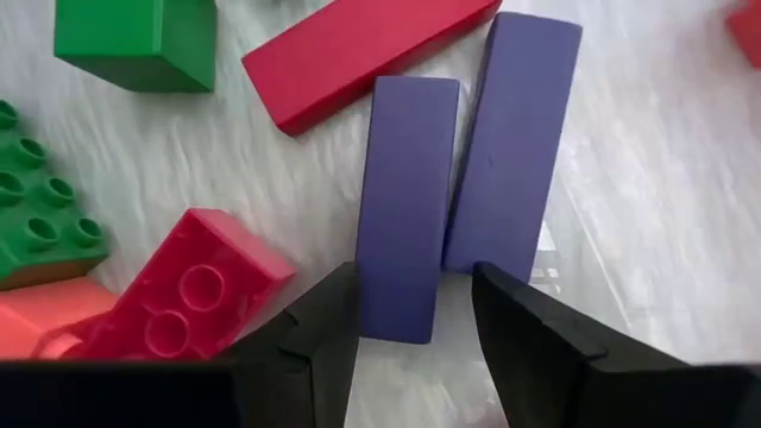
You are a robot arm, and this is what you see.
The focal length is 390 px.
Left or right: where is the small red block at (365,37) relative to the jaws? Left!
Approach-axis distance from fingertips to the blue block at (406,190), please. Roughly 0.7 centimeters ahead of the tips.
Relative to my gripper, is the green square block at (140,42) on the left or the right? Going by the photo, left.
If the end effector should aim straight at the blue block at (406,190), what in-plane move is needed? Go 0.4 centimeters to the left and 2.4 centimeters up.
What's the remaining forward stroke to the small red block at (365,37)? Around 2.5 centimeters to go.
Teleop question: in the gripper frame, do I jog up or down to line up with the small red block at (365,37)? To aim directly at the small red block at (365,37), the end effector must shift, in its own frame, up.
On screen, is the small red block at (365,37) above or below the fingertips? In the picture, the small red block at (365,37) is above the fingertips.
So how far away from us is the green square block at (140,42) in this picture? Looks like 9.8 centimeters.
